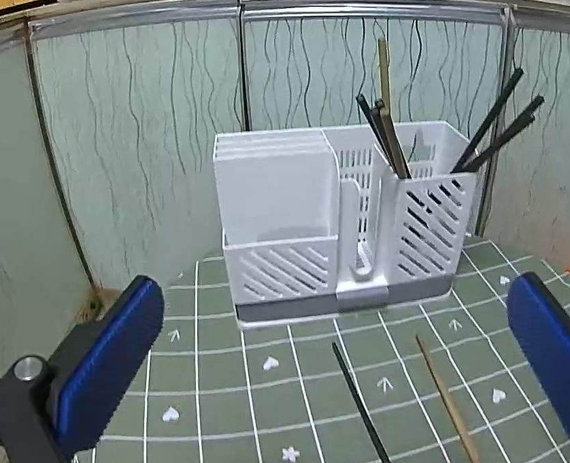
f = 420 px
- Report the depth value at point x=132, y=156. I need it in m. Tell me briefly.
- Looking through the camera, point x=132, y=156 is about 0.780 m away.
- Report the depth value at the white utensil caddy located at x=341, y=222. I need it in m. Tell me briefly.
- Looking through the camera, the white utensil caddy located at x=341, y=222 is about 0.377 m away.
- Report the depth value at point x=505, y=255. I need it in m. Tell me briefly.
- Looking through the camera, point x=505, y=255 is about 0.500 m away.
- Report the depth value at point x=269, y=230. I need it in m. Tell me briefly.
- Looking through the camera, point x=269, y=230 is about 0.388 m away.
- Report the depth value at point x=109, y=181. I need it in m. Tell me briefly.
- Looking through the camera, point x=109, y=181 is about 0.819 m away.
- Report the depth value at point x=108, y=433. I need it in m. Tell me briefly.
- Looking through the camera, point x=108, y=433 is about 0.323 m away.
